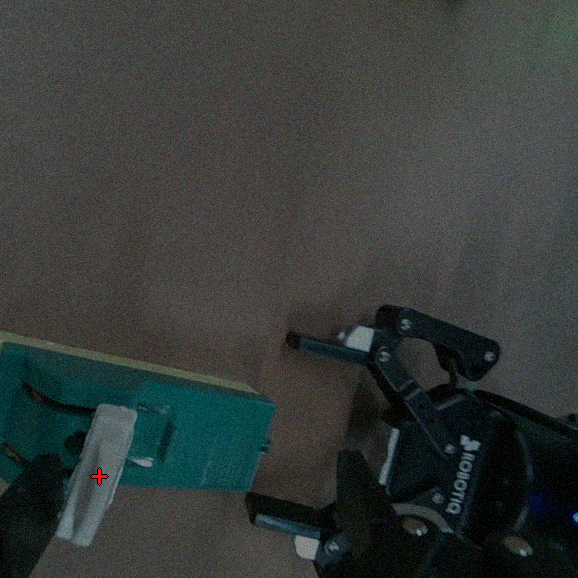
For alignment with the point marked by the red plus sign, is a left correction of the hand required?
yes

